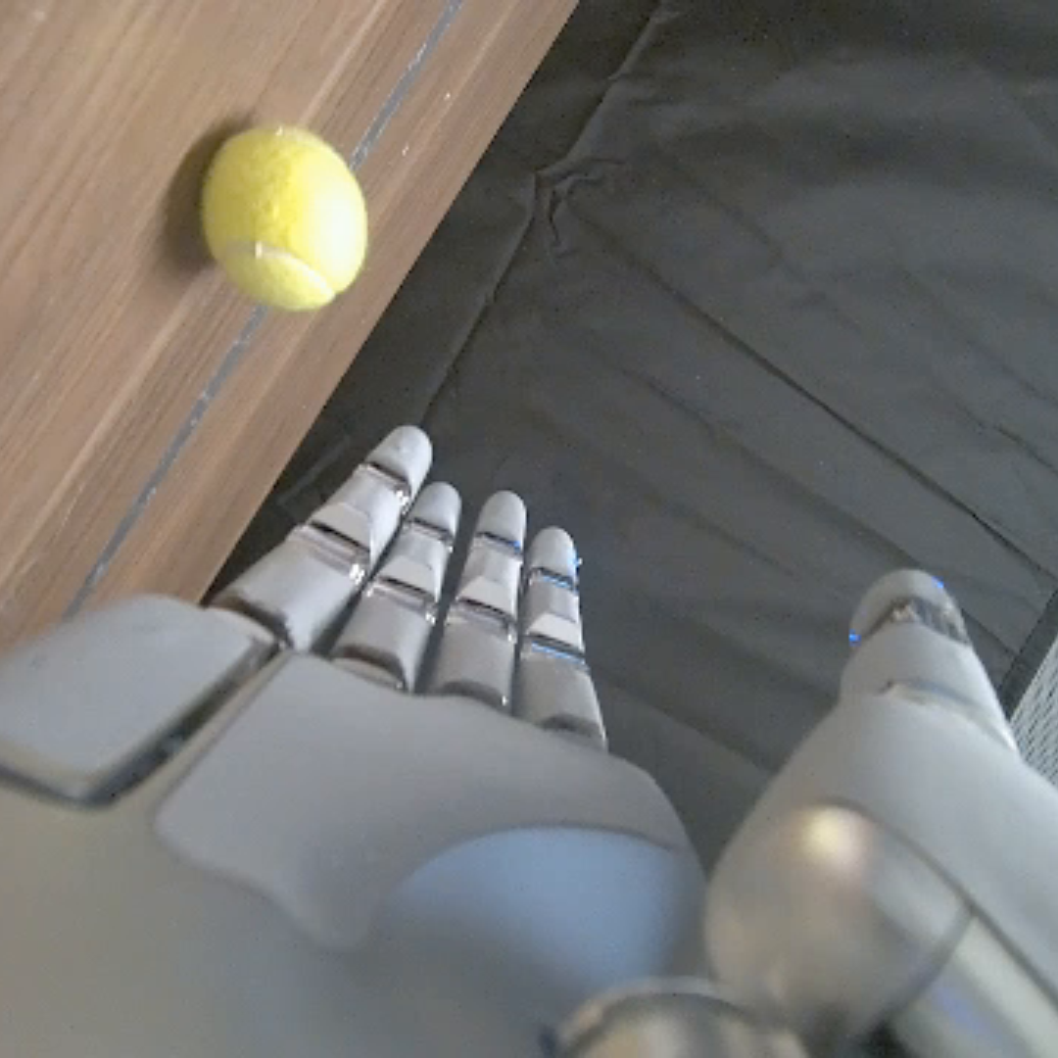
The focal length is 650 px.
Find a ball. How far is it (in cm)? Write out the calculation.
Position in the image: (289, 216)
Edges: (201, 217), (365, 217)
Size in pixels = 365 - 201 = 164 px
Actual size ≈ 6.2 cm
Distance = focal length * actual size / size in pixels = 650 * 6.2 / 164 = 24.6 cm
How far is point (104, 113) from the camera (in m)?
0.199
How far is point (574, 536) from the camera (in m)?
0.678
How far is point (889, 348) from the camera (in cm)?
71.7
